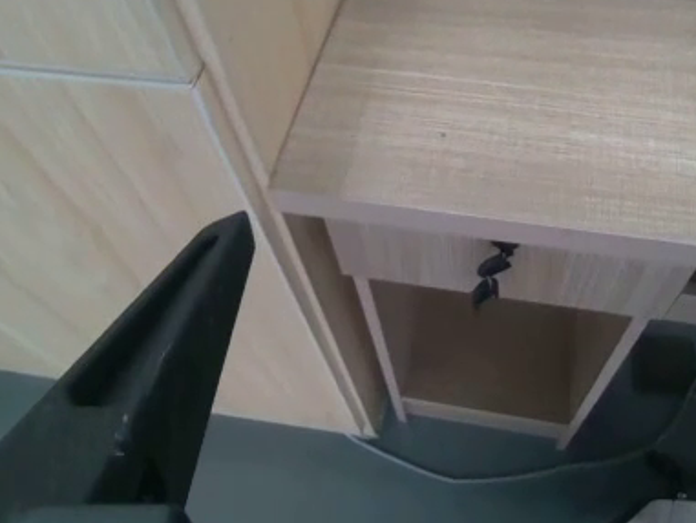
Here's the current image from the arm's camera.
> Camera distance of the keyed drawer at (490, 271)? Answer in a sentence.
From the viewpoint of this photo, the keyed drawer at (490, 271) is 41.7cm away.
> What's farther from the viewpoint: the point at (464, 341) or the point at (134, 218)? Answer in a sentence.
Checking the point at (464, 341) against the point at (134, 218), the farther from the camera turns out to be the point at (464, 341).
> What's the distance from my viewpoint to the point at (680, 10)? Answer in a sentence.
The point at (680, 10) appears at a camera distance of 45.0cm.
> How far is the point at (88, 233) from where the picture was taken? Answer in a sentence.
From the lens, the point at (88, 233) is about 49.9cm away.
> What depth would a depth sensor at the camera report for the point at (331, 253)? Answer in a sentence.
The distance from the camera to the point at (331, 253) is 56.2cm.
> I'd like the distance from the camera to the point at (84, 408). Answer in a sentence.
The distance between the lens and the point at (84, 408) is 8.5cm.
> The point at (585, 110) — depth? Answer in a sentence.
In camera coordinates, the point at (585, 110) has a depth of 41.2cm.
